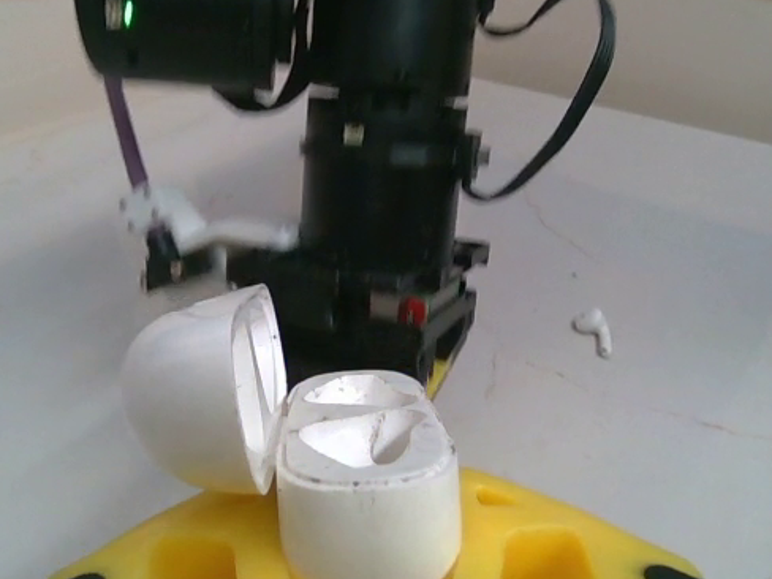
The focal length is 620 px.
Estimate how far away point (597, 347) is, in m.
0.35
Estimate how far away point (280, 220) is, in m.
0.46
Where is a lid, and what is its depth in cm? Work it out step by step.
Position in the image: (203, 375)
Edges: (192, 305), (221, 491)
Size in pixels = sqrt((221 - 192)^2 + (491 - 305)^2) = 188 px
True size ≈ 2.0 cm
Distance from the camera = focal length * true size / size in pixels = 620 * 2.0 / 188 = 6.6 cm
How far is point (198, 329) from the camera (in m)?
0.07
